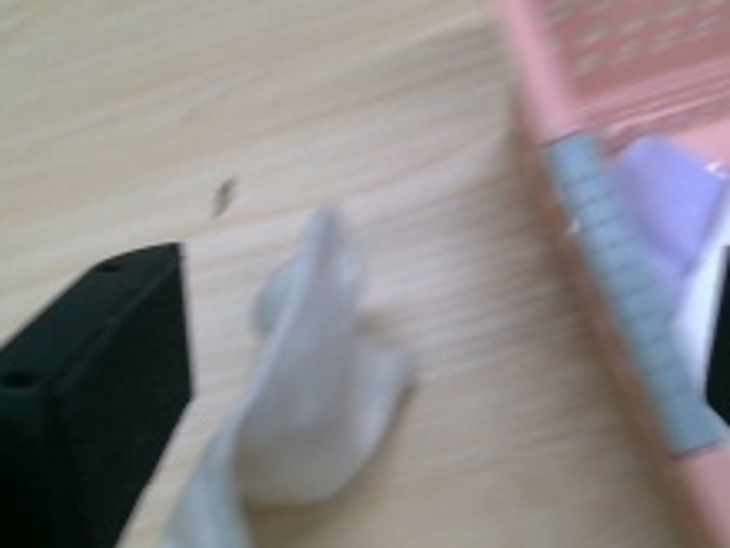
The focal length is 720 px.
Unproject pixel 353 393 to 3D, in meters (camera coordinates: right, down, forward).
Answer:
(-0.003, 0.038, 0.227)

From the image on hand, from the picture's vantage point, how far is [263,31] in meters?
0.303

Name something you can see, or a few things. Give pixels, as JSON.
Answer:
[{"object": "loose sock", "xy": [306, 390]}]

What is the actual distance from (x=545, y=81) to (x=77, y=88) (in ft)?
0.676

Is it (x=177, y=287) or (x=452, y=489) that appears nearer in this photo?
(x=177, y=287)

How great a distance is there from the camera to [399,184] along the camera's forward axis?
0.882 ft

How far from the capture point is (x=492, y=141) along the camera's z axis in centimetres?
27.1

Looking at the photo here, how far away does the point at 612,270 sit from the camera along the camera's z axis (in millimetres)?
160

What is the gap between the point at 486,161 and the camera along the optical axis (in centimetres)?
26.8

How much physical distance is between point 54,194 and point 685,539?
0.255 metres

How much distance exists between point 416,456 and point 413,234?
7.9 centimetres

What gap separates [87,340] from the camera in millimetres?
78

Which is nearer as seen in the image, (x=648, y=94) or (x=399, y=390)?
(x=399, y=390)

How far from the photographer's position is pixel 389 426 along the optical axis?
0.775 feet

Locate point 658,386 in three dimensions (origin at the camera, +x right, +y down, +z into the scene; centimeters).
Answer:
(6.3, 2.4, 14.9)

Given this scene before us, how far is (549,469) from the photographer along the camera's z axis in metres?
0.225

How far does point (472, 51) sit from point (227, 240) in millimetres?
122

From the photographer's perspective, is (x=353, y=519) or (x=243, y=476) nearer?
(x=243, y=476)
